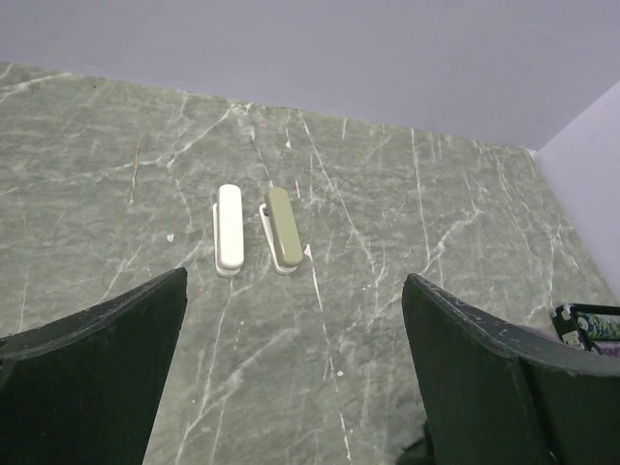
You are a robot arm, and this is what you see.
distance between the spot at pixel (x=489, y=341) and the spot at pixel (x=41, y=232) (cm) ... 47
real distance the spot at pixel (x=19, y=300) to the spot at pixel (x=431, y=36) (cm) ... 65
the spot at pixel (x=489, y=341) vs the spot at pixel (x=41, y=232) farther ... spot at pixel (x=41, y=232)
viewer distance to the spot at pixel (x=242, y=316) (cm) ... 44
